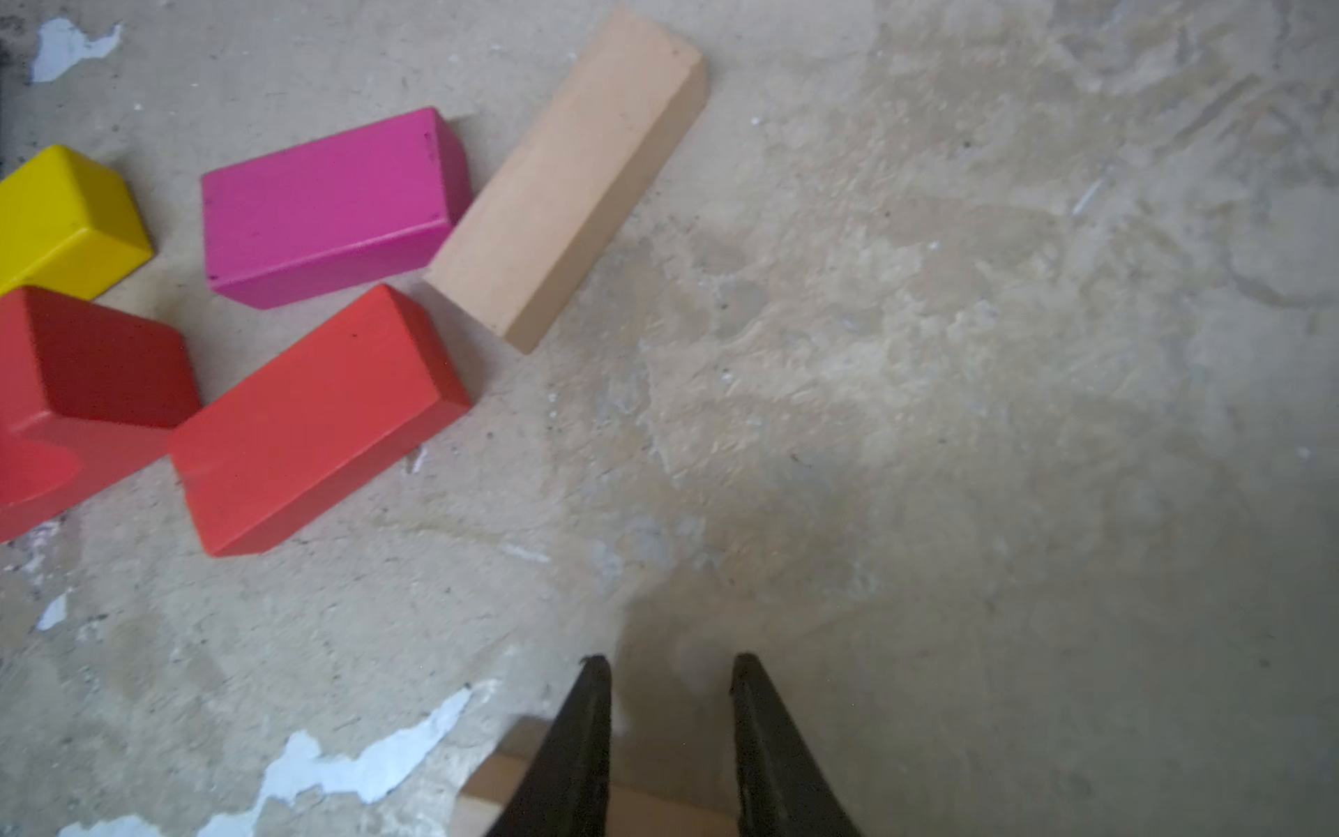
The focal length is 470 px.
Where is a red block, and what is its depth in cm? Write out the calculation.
Position in the image: (360, 393)
Endpoints: (267, 364), (356, 488)
Size in pixels = √((356 - 267)² + (488 - 364)²) = 153 px
Real size ≈ 3.3 cm
Distance from the camera = focal length × real size / size in pixels = 470 × 3.3 / 153 = 10.1 cm
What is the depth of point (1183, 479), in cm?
9.7
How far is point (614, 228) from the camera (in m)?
0.116
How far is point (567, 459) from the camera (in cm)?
11.1
